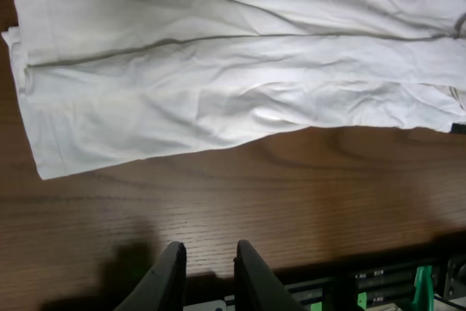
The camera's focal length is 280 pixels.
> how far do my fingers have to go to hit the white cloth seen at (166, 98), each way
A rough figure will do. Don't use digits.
Thirty-seven millimetres to the left, one millimetre up, two hundred two millimetres forward
